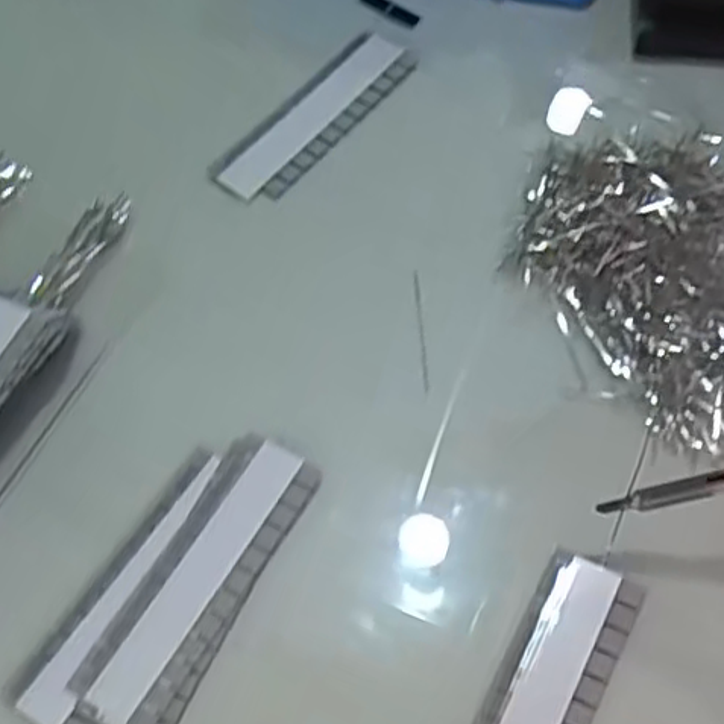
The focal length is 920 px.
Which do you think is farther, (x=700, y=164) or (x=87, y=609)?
(x=700, y=164)

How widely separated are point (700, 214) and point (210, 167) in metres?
0.244

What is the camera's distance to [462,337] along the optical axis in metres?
0.429

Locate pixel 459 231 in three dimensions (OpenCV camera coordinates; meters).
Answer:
(0.048, -0.064, 0.455)

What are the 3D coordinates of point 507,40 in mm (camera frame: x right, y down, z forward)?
(80, -176, 513)

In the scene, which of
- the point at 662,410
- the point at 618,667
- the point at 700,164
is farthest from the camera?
the point at 700,164

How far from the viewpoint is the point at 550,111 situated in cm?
47.6

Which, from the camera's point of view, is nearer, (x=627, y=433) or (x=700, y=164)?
(x=627, y=433)

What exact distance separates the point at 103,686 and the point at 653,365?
26.9 cm

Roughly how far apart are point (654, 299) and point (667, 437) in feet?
0.221

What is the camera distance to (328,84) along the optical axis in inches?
19.68

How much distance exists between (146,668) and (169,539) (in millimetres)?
52

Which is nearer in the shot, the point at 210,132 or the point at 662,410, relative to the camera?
the point at 662,410

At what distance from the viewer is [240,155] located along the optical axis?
47.9 cm

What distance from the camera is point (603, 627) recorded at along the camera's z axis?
360 mm

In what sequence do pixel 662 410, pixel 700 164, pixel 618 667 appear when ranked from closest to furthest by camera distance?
pixel 618 667, pixel 662 410, pixel 700 164

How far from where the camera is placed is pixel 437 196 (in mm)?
463

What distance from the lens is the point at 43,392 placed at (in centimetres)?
41.2

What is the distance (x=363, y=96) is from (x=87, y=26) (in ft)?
0.536

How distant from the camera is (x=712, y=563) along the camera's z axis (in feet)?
1.231

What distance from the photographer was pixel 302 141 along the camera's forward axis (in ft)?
1.582

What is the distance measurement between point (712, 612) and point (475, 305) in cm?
16.9
